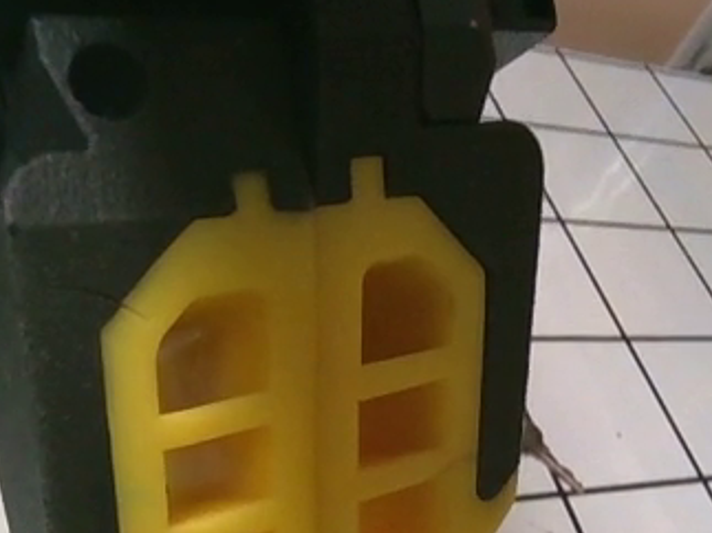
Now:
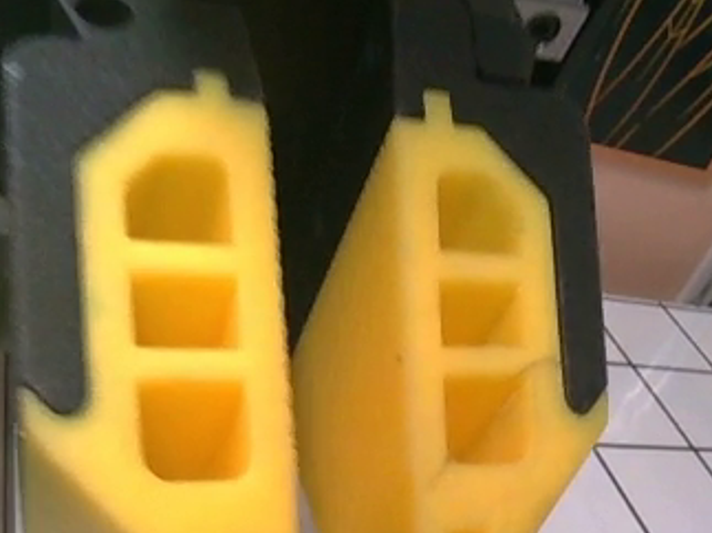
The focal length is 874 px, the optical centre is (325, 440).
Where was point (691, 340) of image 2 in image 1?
[677, 110]
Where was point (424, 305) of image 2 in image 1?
moved
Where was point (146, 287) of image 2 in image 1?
moved
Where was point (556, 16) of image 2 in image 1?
moved
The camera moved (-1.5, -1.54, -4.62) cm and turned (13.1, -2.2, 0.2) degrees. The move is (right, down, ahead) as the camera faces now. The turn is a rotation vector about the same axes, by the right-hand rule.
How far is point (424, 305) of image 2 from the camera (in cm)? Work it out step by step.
In image 1: it moved, so can't triangulate
Depth by eye ≈ 9.5 cm
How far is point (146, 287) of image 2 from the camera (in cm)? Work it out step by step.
In image 1: it moved, so can't triangulate
Depth by eye ≈ 8.6 cm
